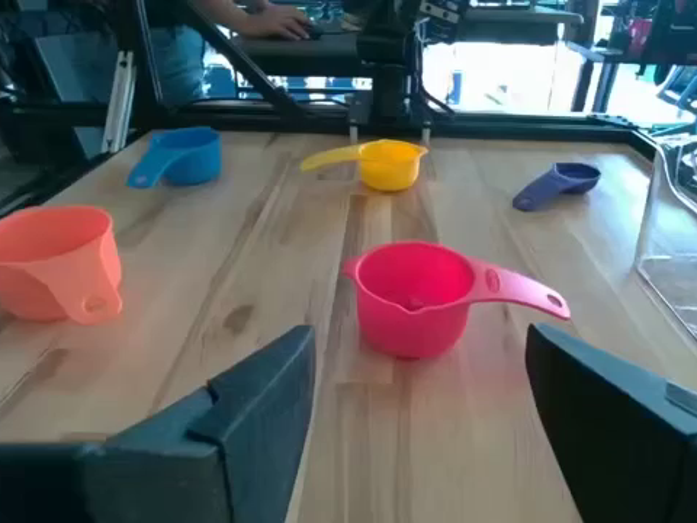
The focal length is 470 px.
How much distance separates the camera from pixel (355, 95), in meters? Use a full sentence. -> From the viewpoint of this photo, pixel (355, 95) is 0.761 meters away.
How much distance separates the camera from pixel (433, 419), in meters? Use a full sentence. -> From the viewpoint of this photo, pixel (433, 419) is 0.263 meters away.
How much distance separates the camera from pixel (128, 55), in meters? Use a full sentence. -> From the viewpoint of this photo, pixel (128, 55) is 0.678 meters away.
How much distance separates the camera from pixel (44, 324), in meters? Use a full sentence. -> From the viewpoint of this photo, pixel (44, 324) is 0.337 meters away.
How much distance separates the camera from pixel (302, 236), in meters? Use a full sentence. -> From the viewpoint of this photo, pixel (302, 236) is 0.446 meters away.
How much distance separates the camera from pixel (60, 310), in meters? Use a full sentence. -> From the viewpoint of this photo, pixel (60, 310) is 0.333 meters away.
